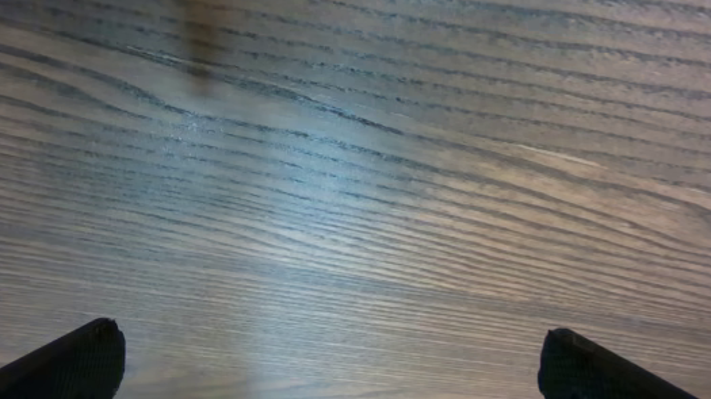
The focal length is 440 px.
Prompt: Report the depth value at the spot at (499, 87).
Response: 11.9 cm

Prompt: how far away is the spot at (442, 330) from the spot at (477, 181)
Response: 9.1 cm

Prompt: How much more distant than the spot at (442, 330) is the spot at (499, 396)?
Response: 5.8 cm

Prompt: Camera-to-spot at (477, 181) range?
Response: 14.2 cm

Prompt: So how far away from us is the spot at (710, 184) in this picture?
Response: 15.2 cm

Prompt: Give the depth of the spot at (488, 368) relative to the camera.
Response: 23.5 cm

Prompt: distance from camera to the spot at (224, 169)?
Response: 13.0 cm

